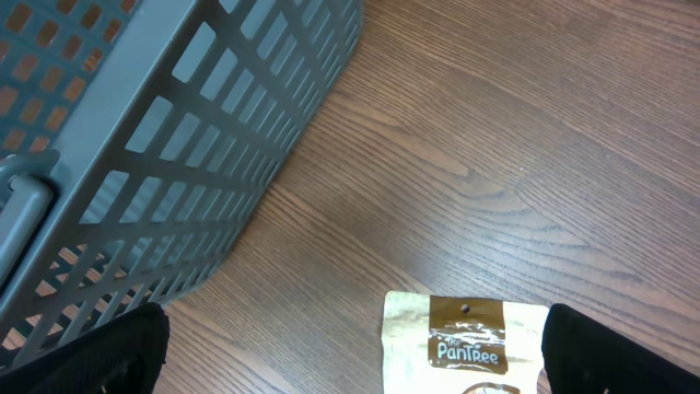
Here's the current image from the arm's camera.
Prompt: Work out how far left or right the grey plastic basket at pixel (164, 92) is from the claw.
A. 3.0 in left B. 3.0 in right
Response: A. 3.0 in left

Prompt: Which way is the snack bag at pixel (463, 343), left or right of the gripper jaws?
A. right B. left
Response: A. right

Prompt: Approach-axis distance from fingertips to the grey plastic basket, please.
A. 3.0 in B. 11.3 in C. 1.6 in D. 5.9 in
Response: A. 3.0 in

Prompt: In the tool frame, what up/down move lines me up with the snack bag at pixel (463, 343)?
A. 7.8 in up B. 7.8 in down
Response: B. 7.8 in down

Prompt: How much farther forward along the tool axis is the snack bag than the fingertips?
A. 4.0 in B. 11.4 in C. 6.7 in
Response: C. 6.7 in

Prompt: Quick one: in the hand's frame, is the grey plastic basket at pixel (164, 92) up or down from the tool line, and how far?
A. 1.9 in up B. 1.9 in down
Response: A. 1.9 in up

